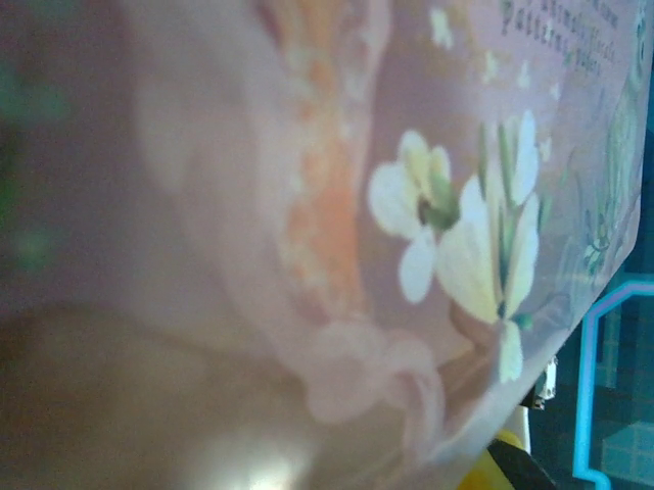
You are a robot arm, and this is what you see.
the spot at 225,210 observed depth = 4.0 centimetres.
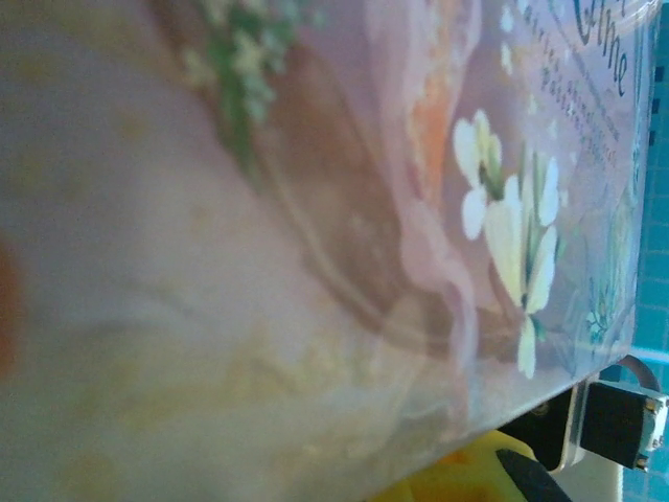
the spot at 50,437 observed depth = 3.1 centimetres.
